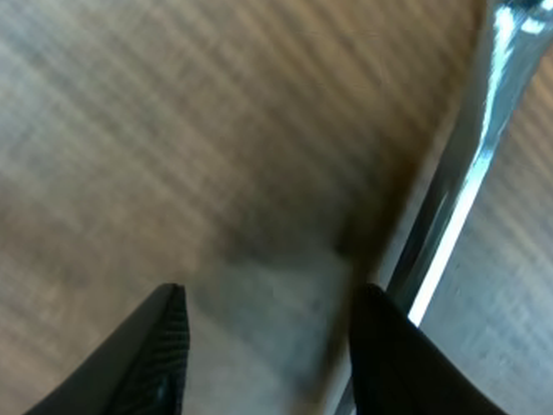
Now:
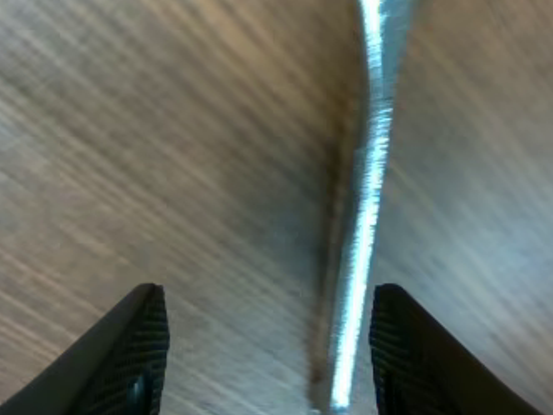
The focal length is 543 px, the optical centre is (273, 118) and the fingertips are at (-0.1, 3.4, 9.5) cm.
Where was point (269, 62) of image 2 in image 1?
[387, 107]
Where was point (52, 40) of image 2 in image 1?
[148, 73]
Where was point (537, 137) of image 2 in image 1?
out of view
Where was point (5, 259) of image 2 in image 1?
[72, 319]
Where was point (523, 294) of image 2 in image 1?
out of view
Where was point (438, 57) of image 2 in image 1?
out of view
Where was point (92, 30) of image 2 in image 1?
[192, 64]
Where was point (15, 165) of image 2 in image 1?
[91, 215]
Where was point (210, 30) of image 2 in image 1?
[325, 68]
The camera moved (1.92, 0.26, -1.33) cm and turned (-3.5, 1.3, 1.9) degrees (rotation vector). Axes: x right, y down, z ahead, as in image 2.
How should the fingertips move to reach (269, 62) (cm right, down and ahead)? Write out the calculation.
Match in image 1: (387, 107)
Lens distortion: small
With the camera's turn undone = (387, 107) rotated by (3.5, -1.3, -1.9) degrees = (374, 70)
Parallax in x = 374 − 269 = 105 px
Pixels from centre = 374 − 273 = 101 px
Depth = (focal length × move right − pixels from centre × move ahead) ÷ parallax = (543 × 1.92 − 101 × (-1.33)) ÷ 105 = (1042.56 − (-134.33)) ÷ 105 = 1176.89 ÷ 105 = 11.2 cm
Right of the camera = (x − centre x) × depth ÷ focal length = (269 − 273) × 11.2 ÷ 543 = -0.1 cm
Down from the camera = (y − centre y) × depth ÷ focal length = (62 − 118) × 11.2 ÷ 543 = -1.2 cm
From the fingertips = (right, down, depth) − fingertips = (-0.1, -1.2, 11.2) − (-0.1, 3.4, 9.5) = (0.0, -4.6, 1.7) cm
Between the fingers? no
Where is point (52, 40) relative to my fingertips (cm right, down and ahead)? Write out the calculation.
Match in image 1: (148, 73)
Lens distortion: small
With the camera's turn undone = (148, 73) rotated by (3.5, -1.3, -1.9) degrees = (132, 43)
Parallax in x = 132 − 52 = 80 px
Pixels from centre = 132 − 273 = -141 px
Depth = (focal length × move right − pixels from centre × move ahead) ÷ parallax = (543 × 1.92 − (-141) × (-1.33)) ÷ 80 = (1042.56 − 187.53) ÷ 80 = 855.03 ÷ 80 = 10.7 cm
Right of the camera = (x − centre x) × depth ÷ focal length = (52 − 273) × 10.7 ÷ 543 = -4.4 cm
Down from the camera = (y − centre y) × depth ÷ focal length = (40 − 118) × 10.7 ÷ 543 = -1.5 cm
From the fingertips = (right, down, depth) − fingertips = (-4.4, -1.5, 10.7) − (-0.1, 3.4, 9.5) = (-4.3, -4.9, 1.2) cm
Between the fingers? no
